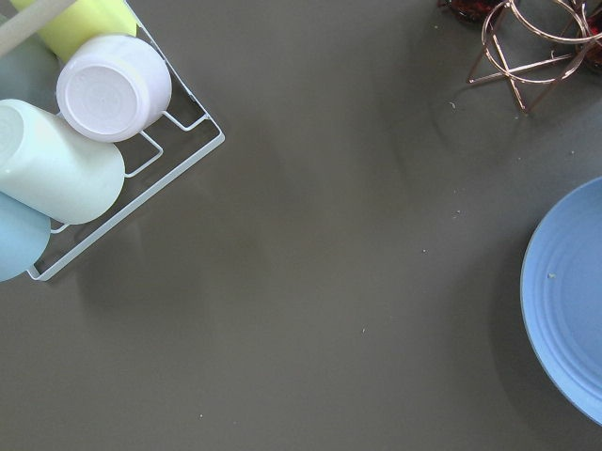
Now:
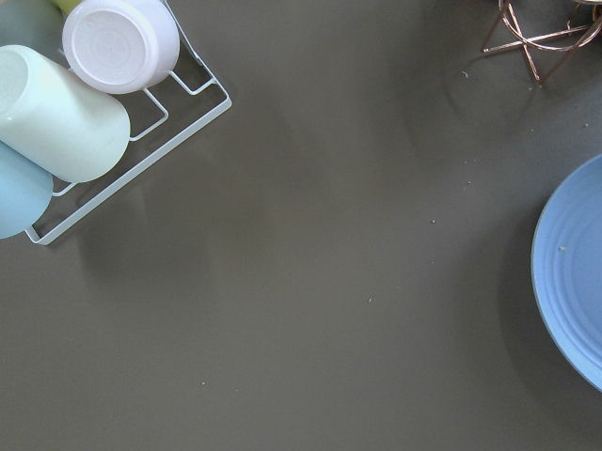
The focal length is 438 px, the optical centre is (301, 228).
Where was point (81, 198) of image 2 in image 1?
[79, 234]
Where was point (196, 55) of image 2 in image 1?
[188, 92]
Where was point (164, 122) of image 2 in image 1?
[158, 158]
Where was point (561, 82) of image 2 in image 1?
[546, 110]
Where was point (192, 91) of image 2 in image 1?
[185, 127]
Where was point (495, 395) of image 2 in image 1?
[489, 423]
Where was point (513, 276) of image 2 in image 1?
[503, 304]
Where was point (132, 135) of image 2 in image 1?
[127, 172]
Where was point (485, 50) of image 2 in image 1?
[471, 81]
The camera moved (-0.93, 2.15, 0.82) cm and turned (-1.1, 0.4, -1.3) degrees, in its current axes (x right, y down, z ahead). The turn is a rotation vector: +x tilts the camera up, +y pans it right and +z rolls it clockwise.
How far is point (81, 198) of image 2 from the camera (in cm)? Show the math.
Same point in image 1: (79, 234)
Lens distortion: small
With the camera's turn undone = (79, 234) rotated by (1.1, -0.4, 1.3) degrees = (75, 221)
Parallax in y = 221 - 198 = 23 px
Pixels from centre = 221 - 228 = -7 px
Depth = (focal length × move down - pixels from centre × move ahead) / parallax = (438 × 2.15 - (-7) × 0.82) / 23 = (941.7 - (-5.74)) / 23 = 947.44 / 23 = 41.2 cm
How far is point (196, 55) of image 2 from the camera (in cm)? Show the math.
Same point in image 1: (188, 92)
Lens distortion: small
With the camera's turn undone = (188, 92) rotated by (1.1, -0.4, 1.3) degrees = (187, 80)
Parallax in y = 80 - 55 = 25 px
Pixels from centre = 80 - 228 = -148 px
Depth = (focal length × move down - pixels from centre × move ahead) / parallax = (438 × 2.15 - (-148) × 0.82) / 25 = (941.7 - (-121.36)) / 25 = 1063.06 / 25 = 42.5 cm
